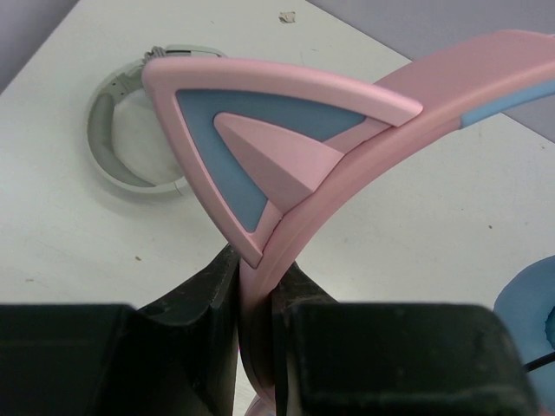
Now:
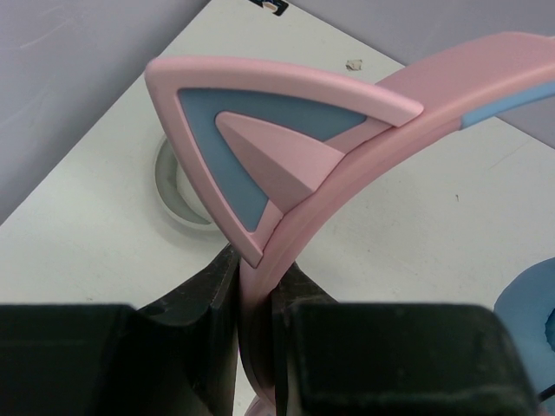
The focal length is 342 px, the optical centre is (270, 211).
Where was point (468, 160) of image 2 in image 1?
hidden
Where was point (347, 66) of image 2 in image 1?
[280, 18]
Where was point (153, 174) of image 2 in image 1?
[85, 139]
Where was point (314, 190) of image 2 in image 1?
moved
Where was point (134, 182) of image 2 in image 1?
[64, 150]
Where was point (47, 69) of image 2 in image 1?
out of view
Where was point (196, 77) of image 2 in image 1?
moved
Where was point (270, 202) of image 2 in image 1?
moved
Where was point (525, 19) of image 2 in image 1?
out of view
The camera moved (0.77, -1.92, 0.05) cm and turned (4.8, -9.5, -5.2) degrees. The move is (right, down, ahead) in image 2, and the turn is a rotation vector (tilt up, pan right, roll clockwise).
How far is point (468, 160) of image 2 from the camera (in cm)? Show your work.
Match in image 1: hidden, so can't triangulate
Depth ≈ 52.2 cm
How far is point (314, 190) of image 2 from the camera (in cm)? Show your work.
Match in image 1: it moved, so can't triangulate
Depth ≈ 7.7 cm
